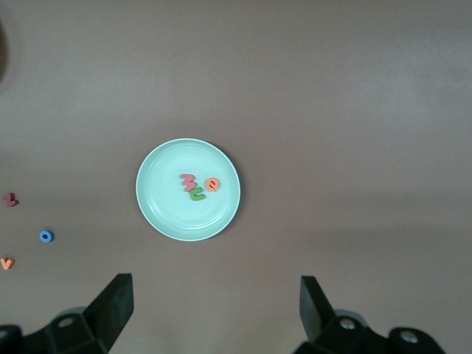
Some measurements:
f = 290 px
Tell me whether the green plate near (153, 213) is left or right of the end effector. left
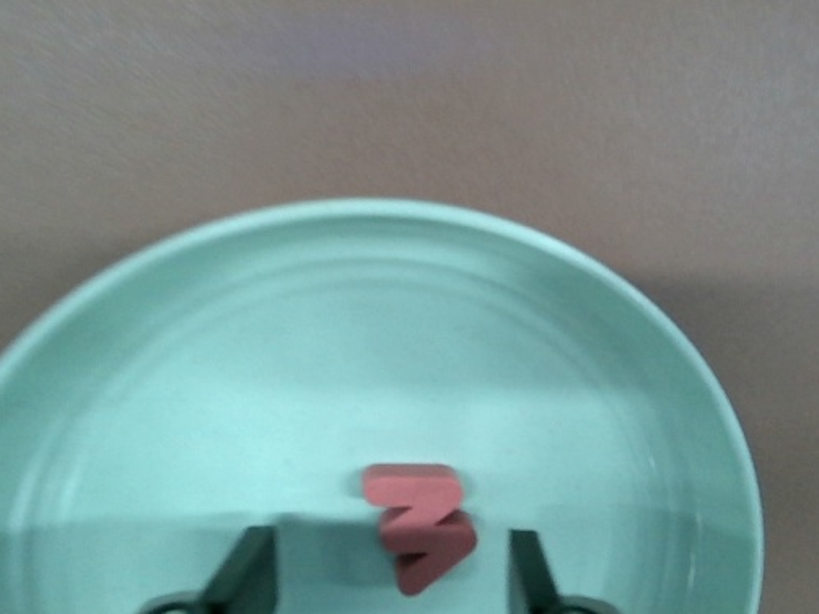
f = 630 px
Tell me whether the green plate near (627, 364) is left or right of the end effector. right
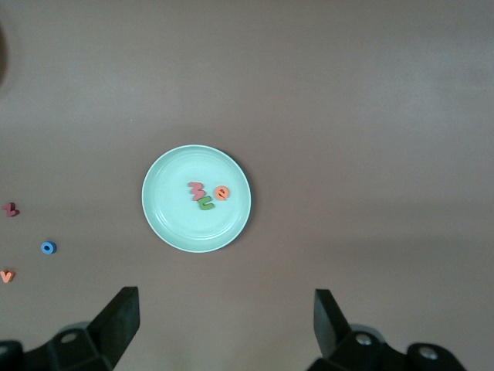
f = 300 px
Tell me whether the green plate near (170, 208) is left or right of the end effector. left
